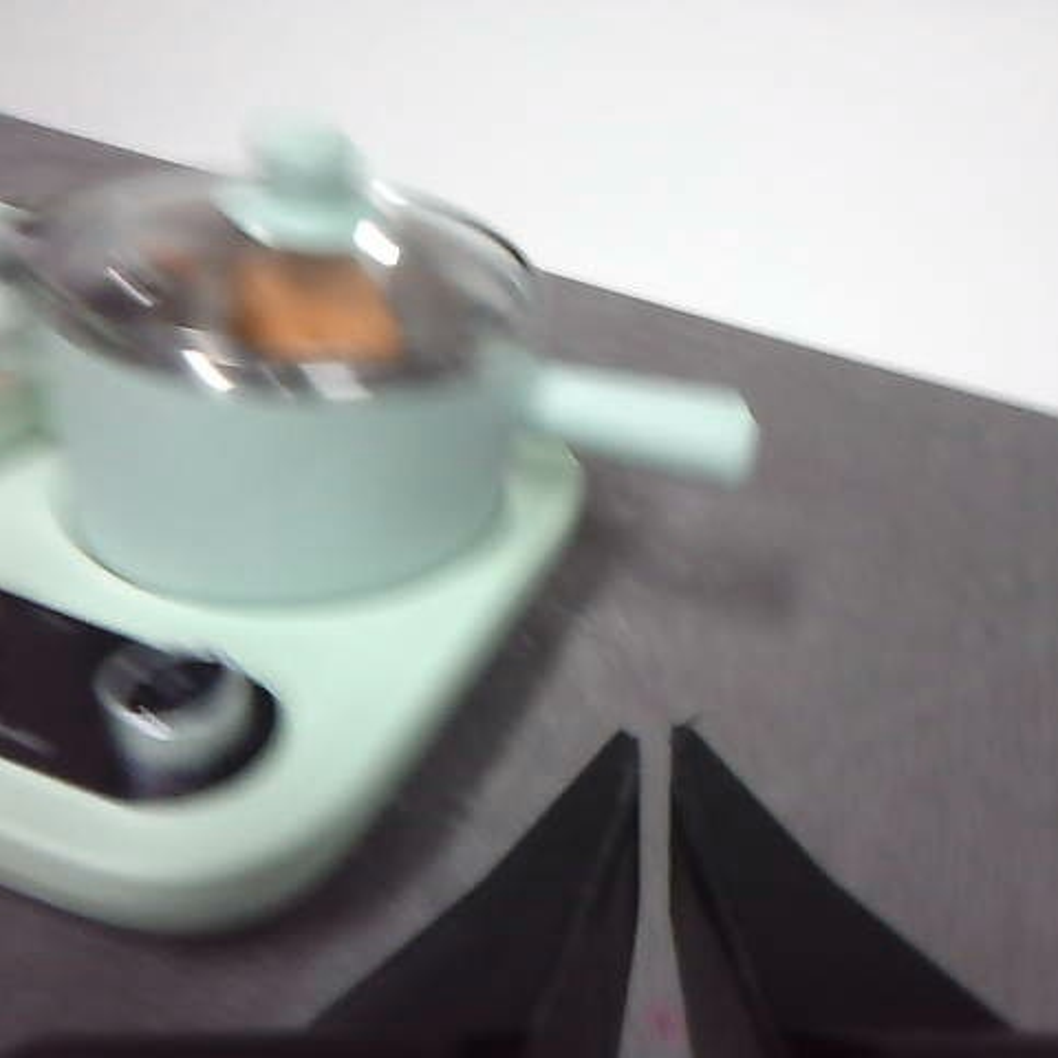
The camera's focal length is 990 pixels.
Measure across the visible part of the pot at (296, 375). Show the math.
Actual size ≈ 14.3 cm
Edge pixels: (308, 123), (437, 563)
Apparent size = √((437 − 308)² + (563 − 123)²) = 459 px
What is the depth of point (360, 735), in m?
0.278
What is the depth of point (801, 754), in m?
0.379
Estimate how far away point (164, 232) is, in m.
0.341
